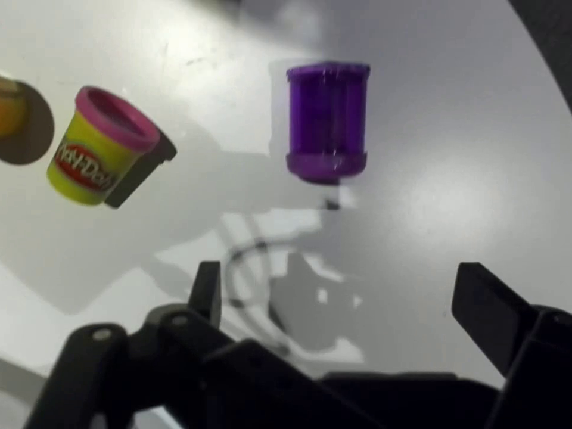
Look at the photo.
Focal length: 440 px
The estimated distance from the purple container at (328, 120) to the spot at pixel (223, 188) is 85 millimeters.
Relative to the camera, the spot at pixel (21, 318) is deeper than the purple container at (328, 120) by 64 millimeters.
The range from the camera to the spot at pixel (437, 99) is 270 millimeters.
